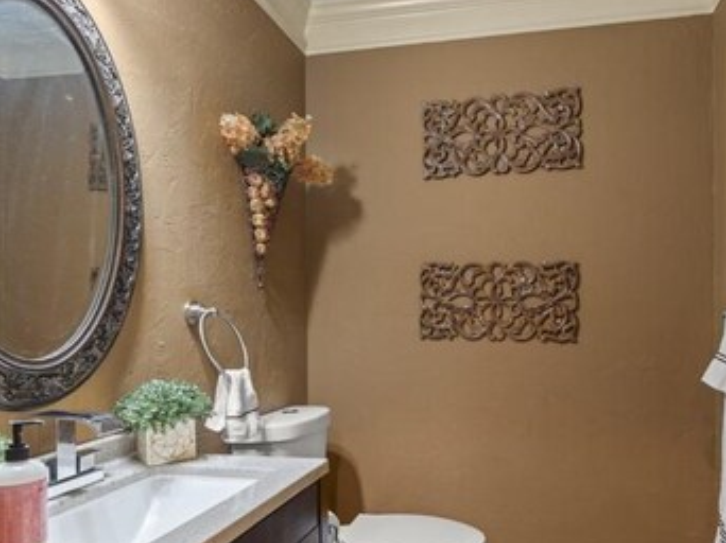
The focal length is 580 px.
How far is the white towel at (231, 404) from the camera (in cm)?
163.5
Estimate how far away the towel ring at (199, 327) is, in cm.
171.1
